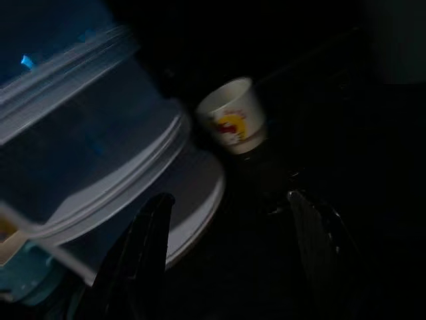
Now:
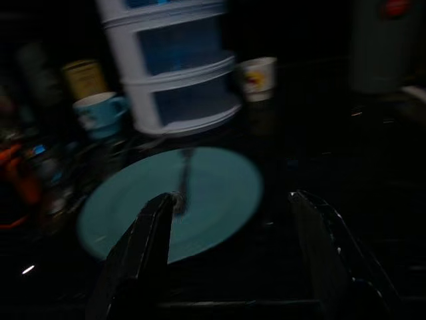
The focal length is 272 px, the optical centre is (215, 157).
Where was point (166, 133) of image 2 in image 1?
hidden
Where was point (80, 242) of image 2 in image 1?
out of view
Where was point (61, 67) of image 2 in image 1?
out of view
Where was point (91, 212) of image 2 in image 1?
out of view
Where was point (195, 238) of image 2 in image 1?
out of view
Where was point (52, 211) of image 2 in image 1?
out of view
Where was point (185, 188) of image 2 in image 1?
out of view
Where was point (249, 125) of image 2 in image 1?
[250, 215]
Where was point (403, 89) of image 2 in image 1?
out of view
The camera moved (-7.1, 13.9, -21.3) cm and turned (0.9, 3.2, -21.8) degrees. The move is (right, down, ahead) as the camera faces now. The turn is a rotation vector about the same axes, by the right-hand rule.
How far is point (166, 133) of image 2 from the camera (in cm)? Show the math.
In image 1: hidden, so can't triangulate
Depth ≈ 52.0 cm
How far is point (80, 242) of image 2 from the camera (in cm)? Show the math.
In image 1: out of view, so can't triangulate
Depth ≈ 31.6 cm
